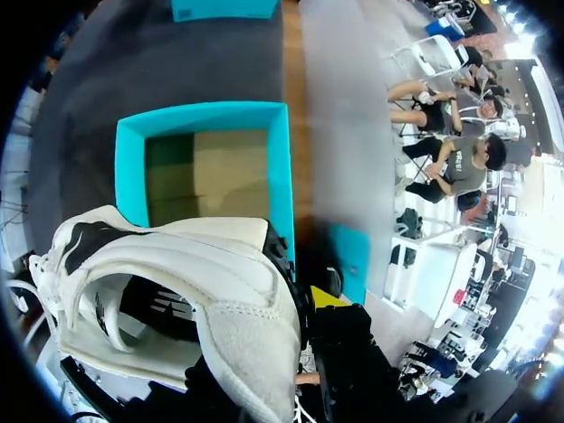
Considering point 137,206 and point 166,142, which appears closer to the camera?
point 137,206

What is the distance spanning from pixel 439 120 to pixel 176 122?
1.857m

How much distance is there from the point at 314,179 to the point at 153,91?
40.42 inches

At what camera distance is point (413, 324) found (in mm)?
2273

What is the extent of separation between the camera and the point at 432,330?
2784 millimetres

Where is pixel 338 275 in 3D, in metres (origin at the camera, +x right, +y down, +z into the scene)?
(0.319, 0.365, 1.014)

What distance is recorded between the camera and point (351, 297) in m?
0.951

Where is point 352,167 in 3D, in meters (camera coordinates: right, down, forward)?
(0.326, -0.207, 0.828)

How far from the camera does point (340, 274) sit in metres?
1.039

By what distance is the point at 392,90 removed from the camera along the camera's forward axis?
1145mm

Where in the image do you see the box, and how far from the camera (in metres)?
[204, 117], 0.297 metres

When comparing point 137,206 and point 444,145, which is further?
point 444,145

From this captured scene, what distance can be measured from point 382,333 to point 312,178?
7.658 ft

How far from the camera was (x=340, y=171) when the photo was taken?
36.19 inches

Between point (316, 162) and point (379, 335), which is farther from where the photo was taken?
point (379, 335)

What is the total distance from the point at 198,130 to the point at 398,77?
2.012 metres

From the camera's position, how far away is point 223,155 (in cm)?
39.6

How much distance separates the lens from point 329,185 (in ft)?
3.409
